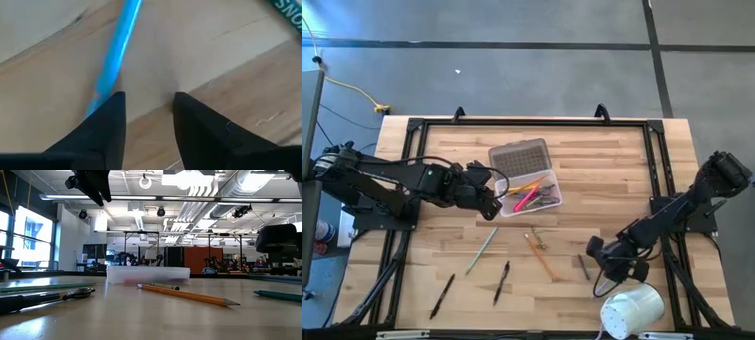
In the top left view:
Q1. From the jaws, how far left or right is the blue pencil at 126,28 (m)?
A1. 0.011 m to the left.

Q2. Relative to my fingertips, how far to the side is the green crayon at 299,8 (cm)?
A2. 6.8 cm to the right.

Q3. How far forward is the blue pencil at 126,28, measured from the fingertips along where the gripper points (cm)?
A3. About 1.4 cm.

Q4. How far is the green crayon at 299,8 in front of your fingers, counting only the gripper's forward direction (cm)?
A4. About 1.5 cm.

